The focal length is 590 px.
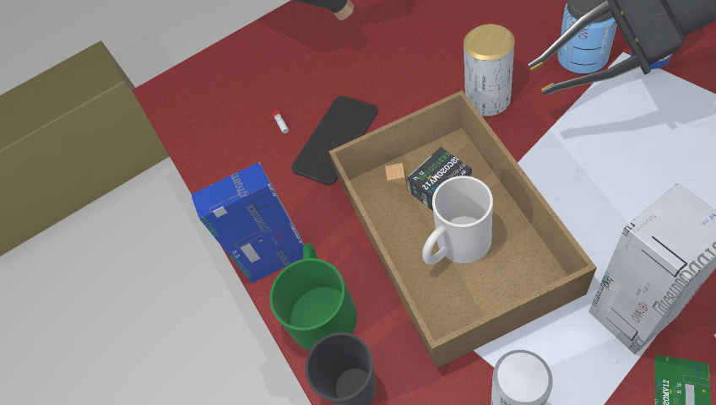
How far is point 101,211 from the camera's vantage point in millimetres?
1804

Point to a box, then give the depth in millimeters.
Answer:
(250, 222), 686 millimeters

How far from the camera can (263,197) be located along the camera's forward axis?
2.172 ft

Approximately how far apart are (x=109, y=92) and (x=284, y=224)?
1.10 m

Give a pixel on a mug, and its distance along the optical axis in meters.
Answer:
(312, 299), 0.758 meters

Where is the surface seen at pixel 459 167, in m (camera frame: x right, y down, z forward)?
(0.133, -0.046, 0.772)

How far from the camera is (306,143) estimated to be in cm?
88.9

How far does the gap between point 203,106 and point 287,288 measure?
0.40 metres

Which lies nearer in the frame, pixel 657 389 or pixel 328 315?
pixel 657 389

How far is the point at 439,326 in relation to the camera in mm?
710

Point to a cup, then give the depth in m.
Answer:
(341, 369), 0.695 m

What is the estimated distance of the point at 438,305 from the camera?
0.72 m

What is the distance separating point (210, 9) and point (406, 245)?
1.75m

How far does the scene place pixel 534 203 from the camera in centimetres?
71.4

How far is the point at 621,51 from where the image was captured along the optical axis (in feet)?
2.90

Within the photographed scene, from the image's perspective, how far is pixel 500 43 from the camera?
2.531 feet

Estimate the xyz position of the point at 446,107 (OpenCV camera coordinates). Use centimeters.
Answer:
(12.1, -13.0, 80.7)

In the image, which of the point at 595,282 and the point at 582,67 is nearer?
the point at 595,282

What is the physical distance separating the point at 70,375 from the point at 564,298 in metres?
1.35

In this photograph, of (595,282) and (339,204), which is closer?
(595,282)
